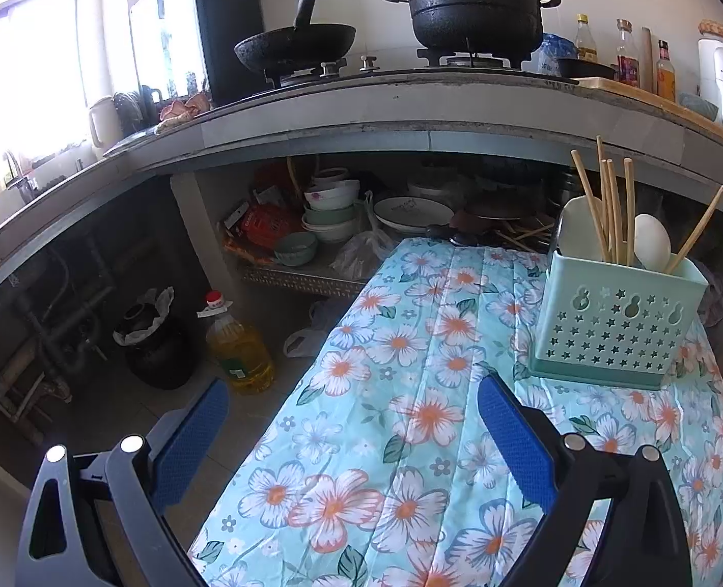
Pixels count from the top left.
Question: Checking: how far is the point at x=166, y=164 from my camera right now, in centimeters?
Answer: about 60.2 centimeters

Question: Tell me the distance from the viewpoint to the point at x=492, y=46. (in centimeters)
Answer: about 40.3 centimeters

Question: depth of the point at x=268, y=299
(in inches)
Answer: about 38.6 inches

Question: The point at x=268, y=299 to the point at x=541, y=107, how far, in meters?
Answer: about 0.904 meters

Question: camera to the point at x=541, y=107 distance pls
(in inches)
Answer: about 11.2 inches

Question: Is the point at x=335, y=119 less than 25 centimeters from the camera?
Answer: no

